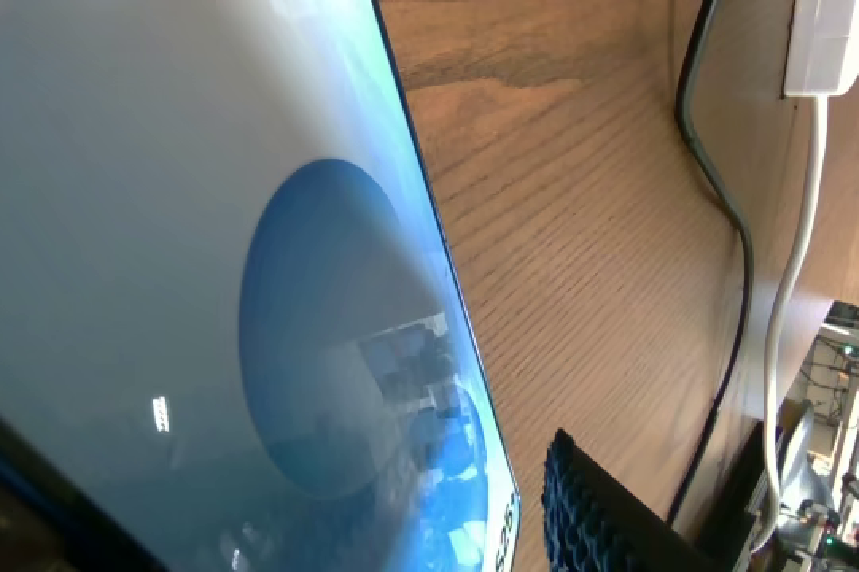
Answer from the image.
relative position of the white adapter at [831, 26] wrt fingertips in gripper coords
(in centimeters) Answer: 20 centimetres to the right, then 8 centimetres up, then 21 centimetres forward
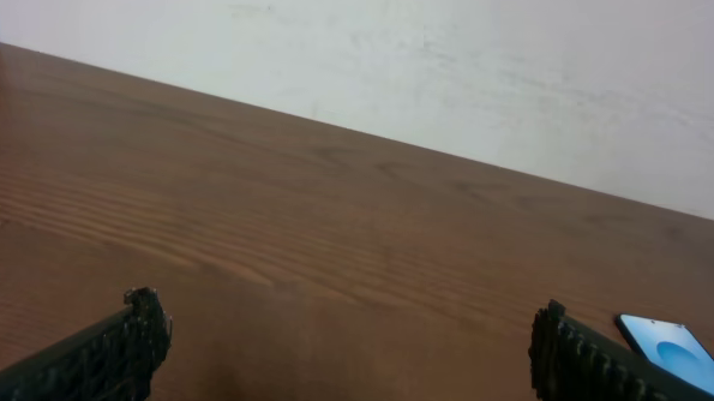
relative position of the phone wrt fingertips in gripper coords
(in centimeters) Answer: 29 centimetres to the right, then 21 centimetres down, then 19 centimetres forward
